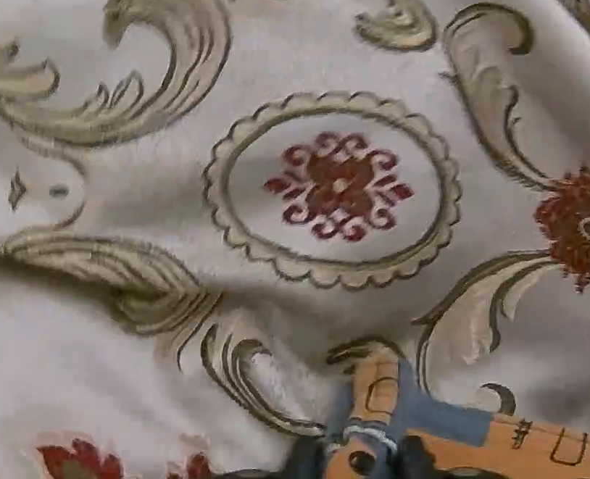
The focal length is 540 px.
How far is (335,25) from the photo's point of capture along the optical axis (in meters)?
0.188

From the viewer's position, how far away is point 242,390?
0.165 meters

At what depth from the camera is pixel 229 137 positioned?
186 mm

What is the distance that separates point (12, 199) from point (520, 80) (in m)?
0.201

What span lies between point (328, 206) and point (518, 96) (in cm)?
8.9

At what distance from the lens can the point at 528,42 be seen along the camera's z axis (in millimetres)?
191

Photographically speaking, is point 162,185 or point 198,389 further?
point 162,185

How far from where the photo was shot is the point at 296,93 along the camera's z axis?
18.6 centimetres

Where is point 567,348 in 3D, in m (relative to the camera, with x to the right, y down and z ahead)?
(0.103, 0.039, 0.183)

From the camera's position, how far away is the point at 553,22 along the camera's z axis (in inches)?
7.20

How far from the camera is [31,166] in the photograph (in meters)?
0.187

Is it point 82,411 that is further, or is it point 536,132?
point 536,132

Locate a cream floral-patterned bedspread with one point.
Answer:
(279, 123)

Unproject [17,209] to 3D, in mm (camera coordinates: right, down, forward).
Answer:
(-104, -14, 183)

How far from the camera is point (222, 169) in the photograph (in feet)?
0.610

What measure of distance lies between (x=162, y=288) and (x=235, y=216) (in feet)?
0.116
